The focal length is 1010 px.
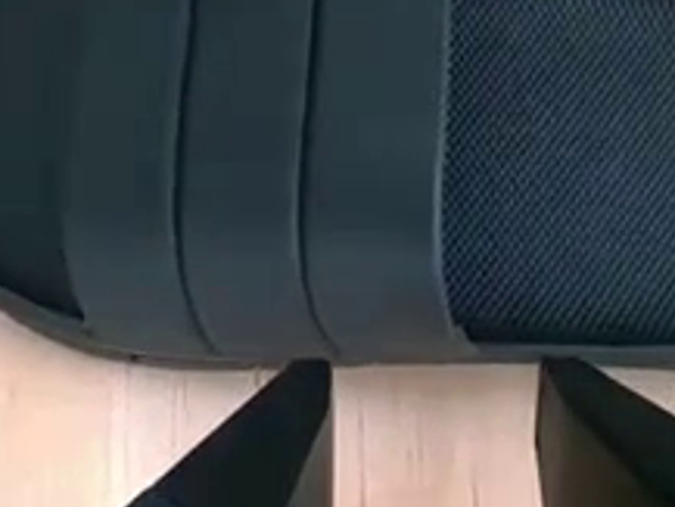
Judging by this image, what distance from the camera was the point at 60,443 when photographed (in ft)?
0.72

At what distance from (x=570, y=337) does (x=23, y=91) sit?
12.0cm

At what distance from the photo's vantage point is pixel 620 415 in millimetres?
89

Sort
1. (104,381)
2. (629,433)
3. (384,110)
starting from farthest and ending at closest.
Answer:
(104,381), (384,110), (629,433)

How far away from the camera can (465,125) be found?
8.11 inches

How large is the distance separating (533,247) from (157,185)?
0.246 ft

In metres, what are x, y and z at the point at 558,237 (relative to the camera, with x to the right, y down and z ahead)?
(0.044, -0.003, 0.202)

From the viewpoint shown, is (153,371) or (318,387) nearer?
(318,387)

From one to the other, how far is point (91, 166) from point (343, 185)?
0.158 feet

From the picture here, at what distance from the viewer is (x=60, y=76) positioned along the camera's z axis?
201mm

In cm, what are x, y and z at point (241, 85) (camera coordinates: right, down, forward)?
(-1.7, -3.0, 17.8)

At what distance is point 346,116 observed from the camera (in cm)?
17.2

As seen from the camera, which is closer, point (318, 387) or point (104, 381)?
point (318, 387)

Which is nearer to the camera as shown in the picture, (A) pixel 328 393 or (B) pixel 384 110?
(A) pixel 328 393

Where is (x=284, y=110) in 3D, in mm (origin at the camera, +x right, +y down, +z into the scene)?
(-9, -25, 175)

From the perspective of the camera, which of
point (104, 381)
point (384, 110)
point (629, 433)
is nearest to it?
point (629, 433)

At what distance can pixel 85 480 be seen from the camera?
0.711ft

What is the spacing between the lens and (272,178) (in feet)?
0.57

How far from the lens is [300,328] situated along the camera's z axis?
18.8 centimetres

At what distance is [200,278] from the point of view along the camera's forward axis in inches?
7.22

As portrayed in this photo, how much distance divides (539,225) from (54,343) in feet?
0.36

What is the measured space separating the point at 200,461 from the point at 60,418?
15.1 centimetres
